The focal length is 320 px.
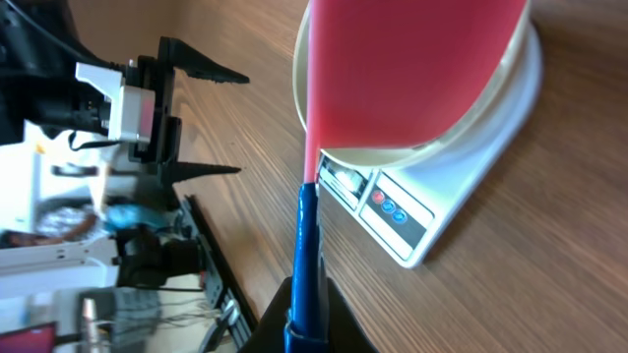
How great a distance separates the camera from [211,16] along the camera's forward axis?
2.083 ft

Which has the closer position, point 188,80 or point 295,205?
point 295,205

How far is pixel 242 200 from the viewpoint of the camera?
1.725 ft

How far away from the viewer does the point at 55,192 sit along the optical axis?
6.994 feet

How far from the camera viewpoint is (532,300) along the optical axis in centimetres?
22.7

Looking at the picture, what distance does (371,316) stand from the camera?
0.329 meters

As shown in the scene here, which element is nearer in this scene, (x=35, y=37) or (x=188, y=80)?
(x=35, y=37)

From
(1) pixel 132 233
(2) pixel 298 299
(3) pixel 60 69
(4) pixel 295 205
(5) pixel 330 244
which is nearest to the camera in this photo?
(2) pixel 298 299

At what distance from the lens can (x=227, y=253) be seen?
562 mm

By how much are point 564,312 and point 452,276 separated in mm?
76

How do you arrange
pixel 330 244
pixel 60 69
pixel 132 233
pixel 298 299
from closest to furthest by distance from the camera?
pixel 298 299 → pixel 60 69 → pixel 330 244 → pixel 132 233

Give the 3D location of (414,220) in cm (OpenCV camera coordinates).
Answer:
(8.6, 3.8, 27.2)

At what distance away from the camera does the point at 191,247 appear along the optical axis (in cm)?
56.5

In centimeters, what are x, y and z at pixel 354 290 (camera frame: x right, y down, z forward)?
(4.4, 12.4, 34.7)

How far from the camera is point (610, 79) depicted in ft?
0.654

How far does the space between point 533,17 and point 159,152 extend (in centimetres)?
34.2

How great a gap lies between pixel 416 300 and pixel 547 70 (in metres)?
0.212

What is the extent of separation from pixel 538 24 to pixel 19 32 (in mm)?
399

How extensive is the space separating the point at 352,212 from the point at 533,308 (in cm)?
16.5

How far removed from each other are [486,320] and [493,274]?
0.120ft

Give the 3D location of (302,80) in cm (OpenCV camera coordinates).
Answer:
(-0.9, -8.1, 26.8)

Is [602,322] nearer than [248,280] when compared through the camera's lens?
Yes

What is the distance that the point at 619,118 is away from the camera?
0.643ft
